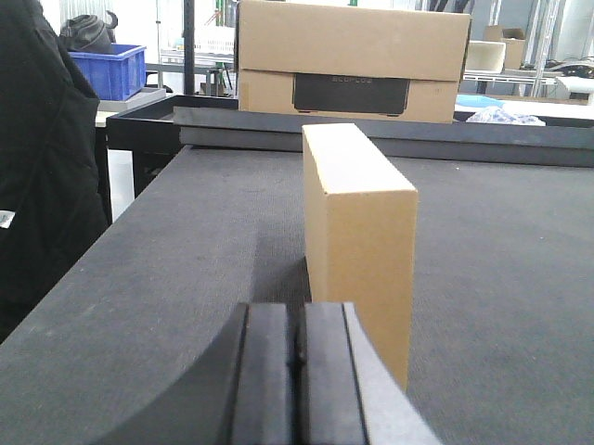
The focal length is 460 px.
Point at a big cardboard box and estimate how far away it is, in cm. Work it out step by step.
Pixel: (353, 43)
Edge pixels: (239, 54), (463, 69)
Apparent span = √((463 - 239)² + (69 - 54)²) = 225 px
Physical span ≈ 45.0 cm
Distance from the camera = focal length × physical span / apparent span = 460 × 45.0 / 225 = 92.0 cm
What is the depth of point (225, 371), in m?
0.088
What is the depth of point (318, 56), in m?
0.896
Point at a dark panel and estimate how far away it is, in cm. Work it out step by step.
Pixel: (350, 95)
Edge pixels: (293, 91), (406, 97)
Apparent span = √((406 - 293)² + (97 - 91)²) = 113 px
Physical span ≈ 23.2 cm
Distance from the camera = focal length × physical span / apparent span = 460 × 23.2 / 113 = 94.4 cm
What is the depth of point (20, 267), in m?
0.771
